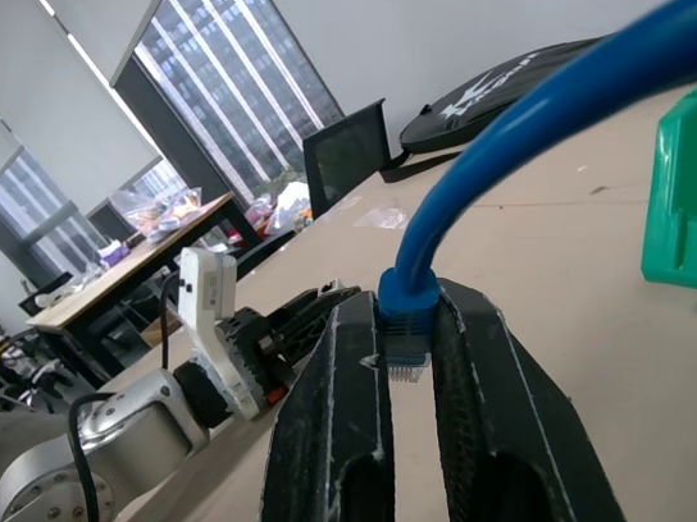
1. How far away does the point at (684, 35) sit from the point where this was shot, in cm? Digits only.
4.0
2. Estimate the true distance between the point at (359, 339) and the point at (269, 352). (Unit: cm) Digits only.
25.5
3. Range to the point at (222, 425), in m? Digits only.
0.347
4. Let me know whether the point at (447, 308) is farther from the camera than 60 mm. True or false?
True
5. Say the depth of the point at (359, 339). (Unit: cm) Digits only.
7.7
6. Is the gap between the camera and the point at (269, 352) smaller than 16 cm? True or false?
False
